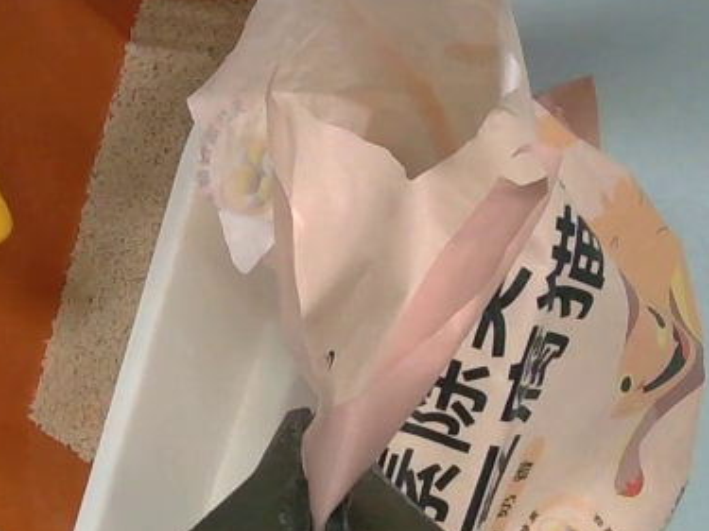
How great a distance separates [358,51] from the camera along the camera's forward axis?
17.5 centimetres

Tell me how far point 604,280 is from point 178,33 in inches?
14.87

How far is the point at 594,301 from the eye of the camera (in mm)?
196

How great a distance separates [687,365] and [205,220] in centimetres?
17.6

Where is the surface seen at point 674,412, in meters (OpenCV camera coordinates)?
(0.108, 0.050, 0.250)

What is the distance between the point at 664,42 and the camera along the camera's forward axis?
36.5 cm

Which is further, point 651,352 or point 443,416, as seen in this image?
point 651,352

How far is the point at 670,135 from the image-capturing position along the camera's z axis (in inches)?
14.09

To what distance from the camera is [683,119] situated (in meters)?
0.356

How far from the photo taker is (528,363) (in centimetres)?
18.9

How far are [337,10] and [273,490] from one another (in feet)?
0.386

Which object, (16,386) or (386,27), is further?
(16,386)

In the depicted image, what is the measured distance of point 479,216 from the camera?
11.2 cm

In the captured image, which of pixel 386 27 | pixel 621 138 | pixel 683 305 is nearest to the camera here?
pixel 386 27

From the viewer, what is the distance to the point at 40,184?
1.573 feet

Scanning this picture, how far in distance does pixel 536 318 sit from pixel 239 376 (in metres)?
0.160

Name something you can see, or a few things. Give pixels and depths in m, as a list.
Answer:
- pink bag [513,333]: 0.185 m

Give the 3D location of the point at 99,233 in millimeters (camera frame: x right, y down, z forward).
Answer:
(-173, -22, 497)
